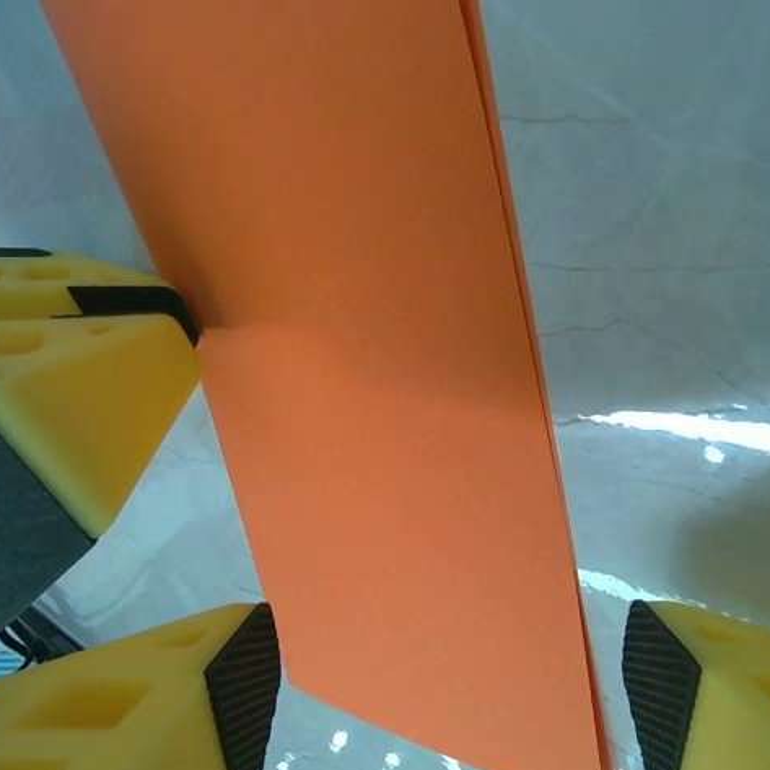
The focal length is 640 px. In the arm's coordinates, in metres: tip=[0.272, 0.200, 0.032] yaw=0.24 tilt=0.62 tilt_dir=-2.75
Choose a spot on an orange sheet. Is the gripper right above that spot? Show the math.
Orange sheet: pixel (305, 147)
Spot straight below the gripper: (532, 535)
Gap right in the image ~ -0.043 m
Gap up in the image ~ 0.060 m
Image right, in the arm's axes = (cos(yaw), sin(yaw)) = (cos(0.24), sin(0.24)) = (0.971, 0.238)
Image up, in the arm's axes = (-sin(yaw), cos(yaw)) = (-0.238, 0.971)
Move = gap right * image right + gap up * image up = -0.043 * (0.971, 0.238) + 0.060 * (-0.238, 0.971) = (-0.056, 0.048) m
Goal = tip + move = (0.272, 0.200) + (-0.056, 0.048) = (0.216, 0.248) m
Length of the move = sqrt((-0.056)**2 + 0.048**2) = 0.074 m
Lined up (within 0.02 m)? 0.074 >= 0.02, so no
